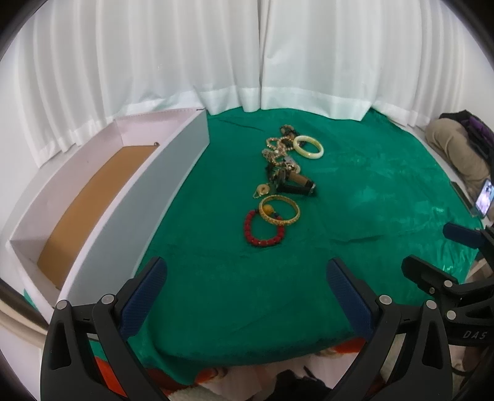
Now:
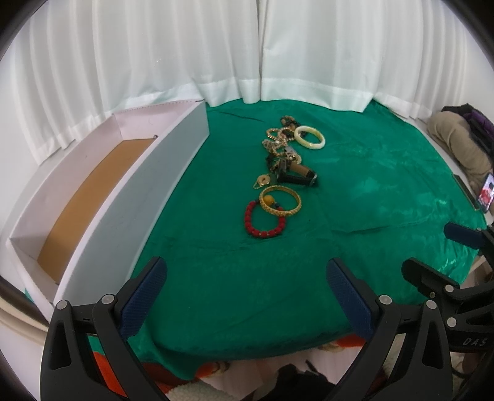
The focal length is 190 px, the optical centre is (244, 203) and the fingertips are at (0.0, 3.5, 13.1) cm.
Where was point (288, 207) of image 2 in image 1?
[287, 216]
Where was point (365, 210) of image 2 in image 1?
[363, 219]
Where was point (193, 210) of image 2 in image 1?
[194, 218]
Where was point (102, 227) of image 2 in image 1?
[105, 233]
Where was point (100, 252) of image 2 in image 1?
[103, 258]
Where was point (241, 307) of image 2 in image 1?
[241, 315]
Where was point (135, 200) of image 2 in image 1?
[137, 208]
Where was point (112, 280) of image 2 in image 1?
[114, 285]
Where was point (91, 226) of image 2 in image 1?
[94, 232]
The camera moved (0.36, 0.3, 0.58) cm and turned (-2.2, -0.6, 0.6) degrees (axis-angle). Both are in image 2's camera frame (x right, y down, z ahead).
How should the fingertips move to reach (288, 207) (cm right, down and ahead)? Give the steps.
Match in image 1: (287, 216)
Lens distortion: small
With the camera's turn undone = (287, 216) rotated by (2.2, 0.6, -0.6) degrees = (289, 208)
Parallax in x = 289 − 288 = 1 px, too small to triangulate
Estimated depth ≈ 29.5 cm
Right of the camera = (x − centre x) × depth ÷ focal length = (288 − 244) × 29.5 ÷ 190 = 6.8 cm
Down from the camera = (y − centre y) × depth ÷ focal length = (207 − 203) × 29.5 ÷ 190 = 0.6 cm
From the fingertips = (right, down, depth) − fingertips = (6.8, 0.6, 29.5) − (0.0, 3.5, 13.1) = (6.8, -2.9, 16.4) cm
Would closing now pinch that exact spot? no
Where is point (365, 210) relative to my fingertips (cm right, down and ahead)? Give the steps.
Match in image 1: (363, 219)
Lens distortion: too large to triangulate
Estimated depth ≈ 28.1 cm
Right of the camera ≈ 21.0 cm
Down from the camera ≈ 1.1 cm
From the fingertips = (right, down, depth) − fingertips = (21.0, 1.1, 28.1) − (0.0, 3.5, 13.1) = (21.0, -2.4, 15.0) cm
Would closing now pinch that exact spot? no
